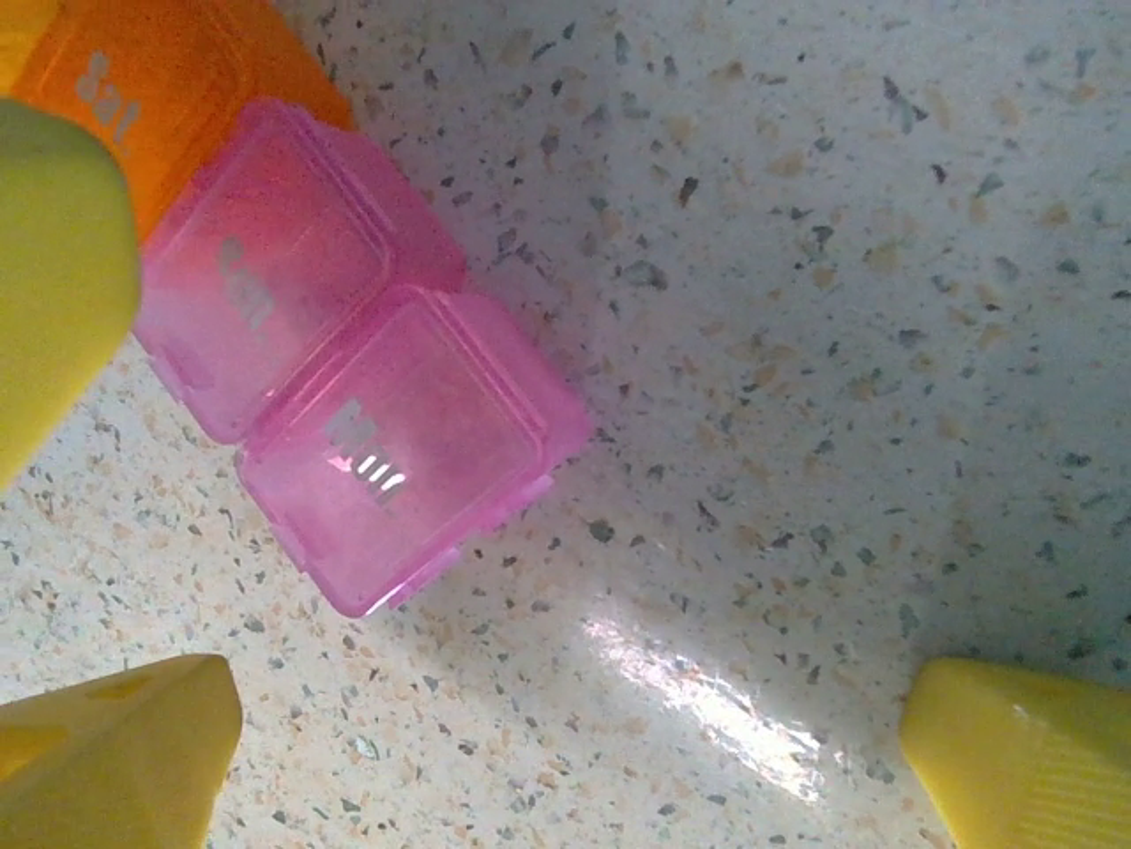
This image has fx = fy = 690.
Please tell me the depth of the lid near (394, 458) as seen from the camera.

~8.4 centimetres

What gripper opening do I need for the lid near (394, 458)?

~2.7 centimetres

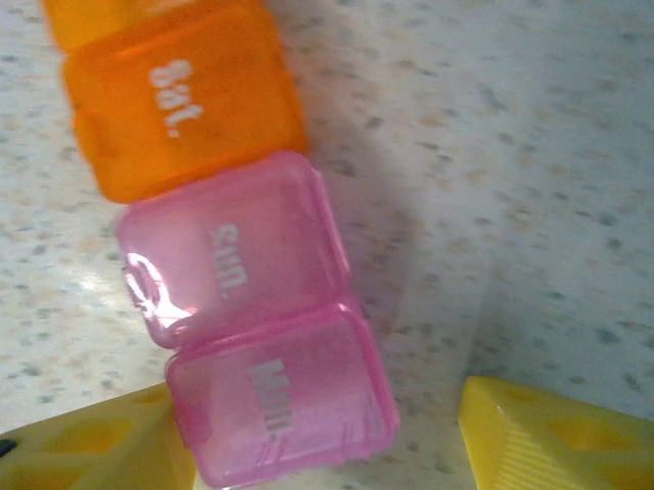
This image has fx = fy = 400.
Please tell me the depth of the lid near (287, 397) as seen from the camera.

~7.1 centimetres

